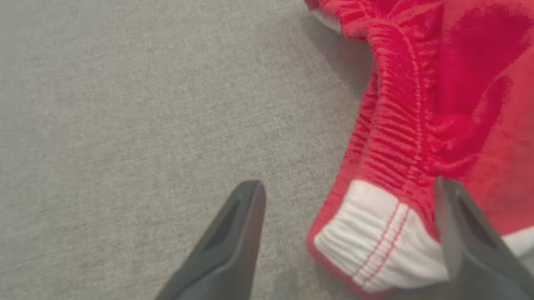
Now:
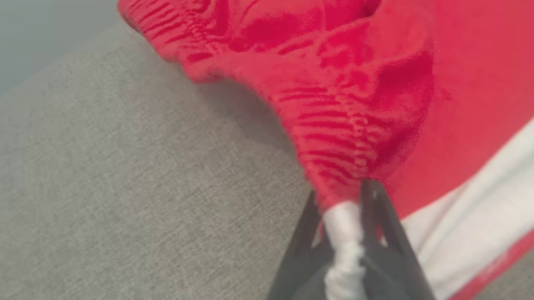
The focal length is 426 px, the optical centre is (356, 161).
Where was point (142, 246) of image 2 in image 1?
out of view
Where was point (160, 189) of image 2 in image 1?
out of view
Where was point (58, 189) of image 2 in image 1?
out of view
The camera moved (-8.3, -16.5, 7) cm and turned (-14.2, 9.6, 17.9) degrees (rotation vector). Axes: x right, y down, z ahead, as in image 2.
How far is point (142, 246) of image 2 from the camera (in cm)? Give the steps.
Same point in image 1: out of view, so can't triangulate
Depth ≈ 14.4 cm
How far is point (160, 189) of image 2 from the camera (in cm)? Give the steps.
Same point in image 1: out of view, so can't triangulate
Depth ≈ 15.4 cm
